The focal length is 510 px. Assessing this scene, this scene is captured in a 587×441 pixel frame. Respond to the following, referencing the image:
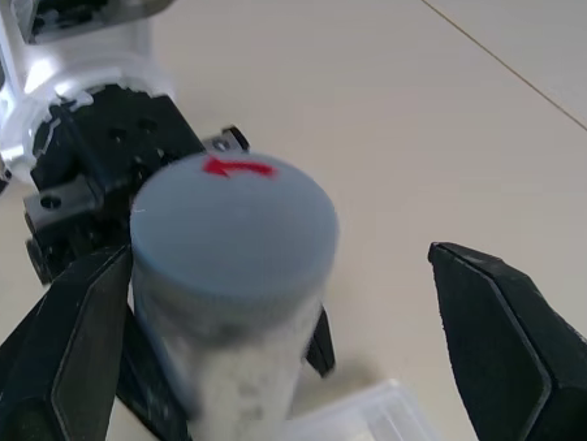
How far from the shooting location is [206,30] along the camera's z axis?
1.989ft

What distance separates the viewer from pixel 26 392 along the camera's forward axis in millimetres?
72

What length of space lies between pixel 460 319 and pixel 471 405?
0.017 metres

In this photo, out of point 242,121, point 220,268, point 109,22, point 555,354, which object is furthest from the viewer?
point 242,121

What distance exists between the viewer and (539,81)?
60.8 cm

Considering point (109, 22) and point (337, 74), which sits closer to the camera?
point (109, 22)

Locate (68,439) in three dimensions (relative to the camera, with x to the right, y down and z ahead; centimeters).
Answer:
(-3.5, 3.4, 7.6)

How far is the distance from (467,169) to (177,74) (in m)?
0.301

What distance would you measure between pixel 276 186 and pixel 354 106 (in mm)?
414

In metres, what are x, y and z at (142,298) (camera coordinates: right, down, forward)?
(-0.040, 0.020, 0.131)

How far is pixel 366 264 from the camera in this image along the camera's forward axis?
1.258 feet

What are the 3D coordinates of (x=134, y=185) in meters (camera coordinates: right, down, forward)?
(-0.048, -0.011, 0.153)

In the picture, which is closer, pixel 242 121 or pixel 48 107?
pixel 48 107

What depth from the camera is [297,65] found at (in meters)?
0.572

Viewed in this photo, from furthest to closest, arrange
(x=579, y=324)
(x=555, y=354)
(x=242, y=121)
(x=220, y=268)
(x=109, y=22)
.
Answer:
(x=242, y=121) > (x=579, y=324) > (x=109, y=22) > (x=220, y=268) > (x=555, y=354)

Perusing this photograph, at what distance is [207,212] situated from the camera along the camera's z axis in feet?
0.414

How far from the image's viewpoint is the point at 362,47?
2.025 ft

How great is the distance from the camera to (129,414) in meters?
0.278

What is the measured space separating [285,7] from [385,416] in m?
0.548

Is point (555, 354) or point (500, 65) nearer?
point (555, 354)

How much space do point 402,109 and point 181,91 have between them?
223mm

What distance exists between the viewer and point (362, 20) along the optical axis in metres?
0.669
